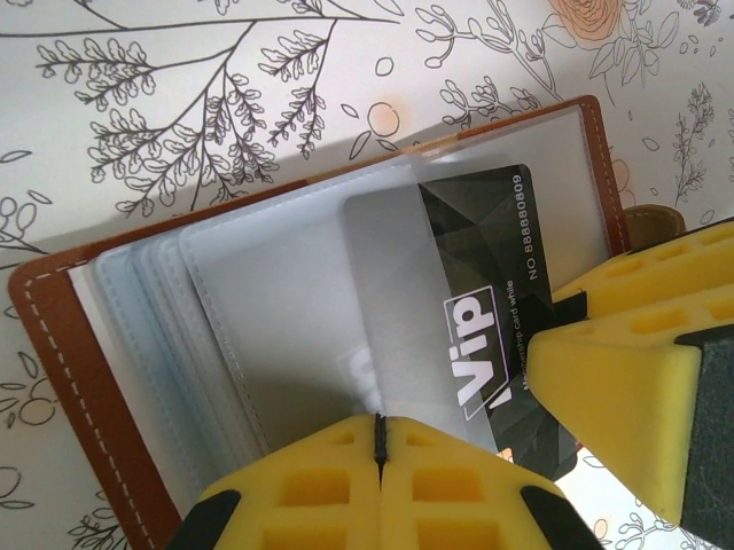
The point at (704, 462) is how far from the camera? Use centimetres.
about 7.7 cm
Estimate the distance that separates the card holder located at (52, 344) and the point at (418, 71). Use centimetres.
about 10.4 cm
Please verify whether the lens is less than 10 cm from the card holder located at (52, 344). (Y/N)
Y
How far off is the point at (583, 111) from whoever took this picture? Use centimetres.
about 14.1 cm
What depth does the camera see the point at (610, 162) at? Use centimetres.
about 14.5 cm
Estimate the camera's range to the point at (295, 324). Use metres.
about 0.088 m
